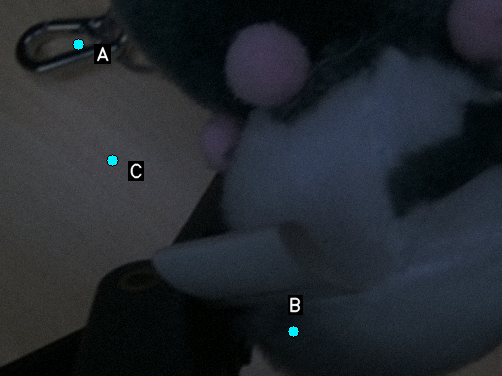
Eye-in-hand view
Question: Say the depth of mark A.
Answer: 21.7 centimetres

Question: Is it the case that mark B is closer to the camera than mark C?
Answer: yes

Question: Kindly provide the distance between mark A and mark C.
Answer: 5.0 centimetres

